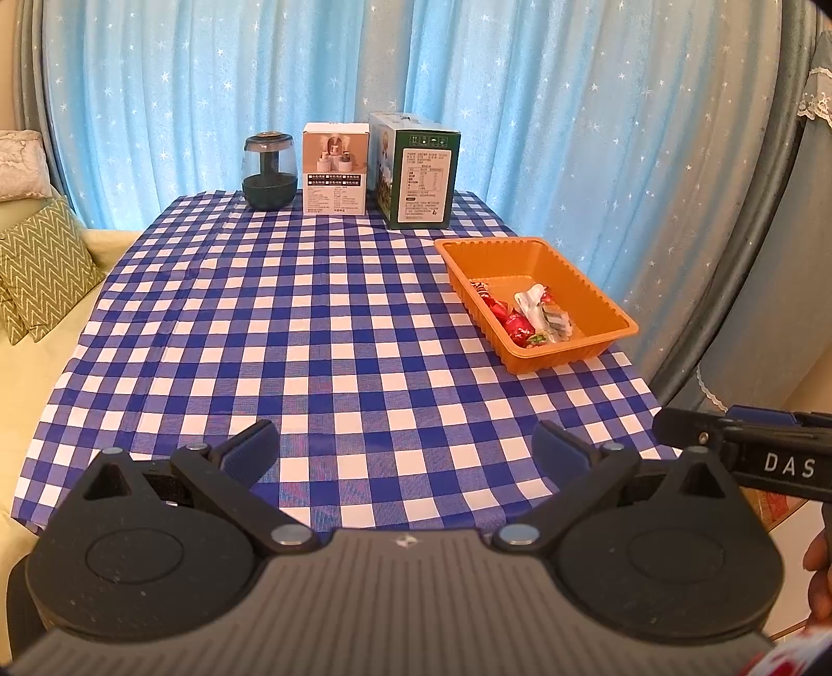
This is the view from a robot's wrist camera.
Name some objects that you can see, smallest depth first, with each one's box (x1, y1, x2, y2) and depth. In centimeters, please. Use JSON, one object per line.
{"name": "red wrapped candy", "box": [503, 310, 536, 347], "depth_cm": 45.0}
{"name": "red wrapped candy", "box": [490, 301, 510, 326], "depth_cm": 51.4}
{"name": "orange plastic tray", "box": [435, 238, 638, 374], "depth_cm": 63.4}
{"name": "dark green box", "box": [368, 113, 461, 229], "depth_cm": 66.1}
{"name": "white and brown box", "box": [302, 123, 369, 215], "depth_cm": 70.4}
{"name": "dark green humidifier", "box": [242, 132, 298, 211], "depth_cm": 75.7}
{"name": "light blue curtain", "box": [43, 0, 781, 378], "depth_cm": 83.7}

